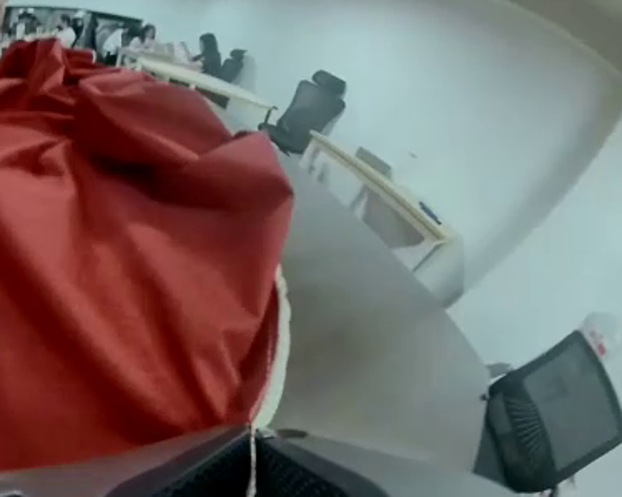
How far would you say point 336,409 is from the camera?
0.485 ft

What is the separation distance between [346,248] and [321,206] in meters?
0.113

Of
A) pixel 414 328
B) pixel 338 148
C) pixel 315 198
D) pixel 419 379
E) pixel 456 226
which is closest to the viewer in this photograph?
pixel 419 379

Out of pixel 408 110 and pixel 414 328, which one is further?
pixel 408 110

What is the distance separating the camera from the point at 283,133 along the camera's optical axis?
243.9 centimetres

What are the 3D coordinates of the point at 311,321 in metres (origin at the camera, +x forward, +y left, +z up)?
(0.204, -0.002, -0.060)

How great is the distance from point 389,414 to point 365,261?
0.223 metres

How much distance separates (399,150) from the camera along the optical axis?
7.309 ft

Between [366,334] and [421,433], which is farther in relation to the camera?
[366,334]

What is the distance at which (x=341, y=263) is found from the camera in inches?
12.51

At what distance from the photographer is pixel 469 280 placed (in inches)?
76.97

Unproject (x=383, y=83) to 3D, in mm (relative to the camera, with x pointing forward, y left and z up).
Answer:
(2224, -703, 1513)

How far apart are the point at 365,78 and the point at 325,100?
0.433m

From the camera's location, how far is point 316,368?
167 millimetres

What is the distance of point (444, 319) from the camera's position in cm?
38.8

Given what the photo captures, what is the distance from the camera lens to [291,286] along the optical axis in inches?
8.93

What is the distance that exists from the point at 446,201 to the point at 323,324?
7.162 ft
